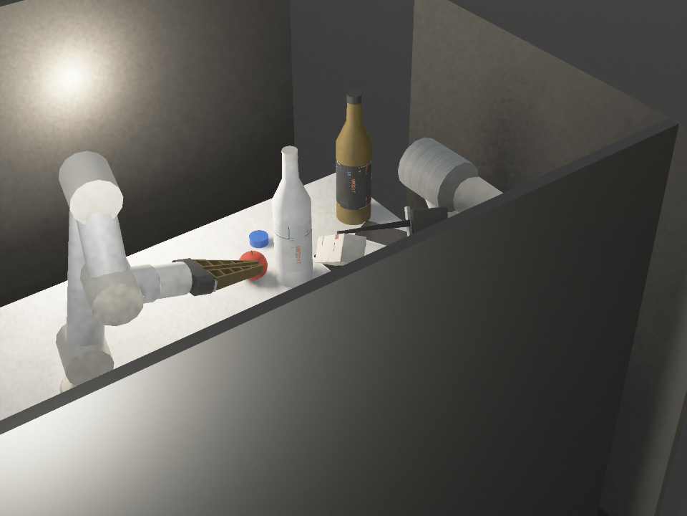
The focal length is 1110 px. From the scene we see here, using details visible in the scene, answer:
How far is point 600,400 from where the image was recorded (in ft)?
6.554

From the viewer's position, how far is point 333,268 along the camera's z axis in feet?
7.455

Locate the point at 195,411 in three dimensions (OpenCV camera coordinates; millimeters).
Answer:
(-181, 186, 1350)

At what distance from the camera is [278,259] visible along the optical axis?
2208mm

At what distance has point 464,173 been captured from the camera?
192.1cm

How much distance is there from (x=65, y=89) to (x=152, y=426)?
3.734 feet

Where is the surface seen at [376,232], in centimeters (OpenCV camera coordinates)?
(7.0, -5.4, 237.0)

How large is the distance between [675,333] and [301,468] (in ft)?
3.136

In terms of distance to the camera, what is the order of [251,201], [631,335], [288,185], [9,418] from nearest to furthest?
[9,418]
[631,335]
[288,185]
[251,201]

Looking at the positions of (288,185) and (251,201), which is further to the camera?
(251,201)

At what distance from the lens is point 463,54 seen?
2.393 m

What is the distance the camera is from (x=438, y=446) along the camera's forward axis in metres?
1.738

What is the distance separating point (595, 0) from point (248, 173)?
8.698 ft

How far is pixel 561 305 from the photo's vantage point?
1749 mm

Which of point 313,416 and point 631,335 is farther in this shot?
point 631,335

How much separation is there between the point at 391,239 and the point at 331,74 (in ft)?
6.667

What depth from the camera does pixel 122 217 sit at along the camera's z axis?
2.513m
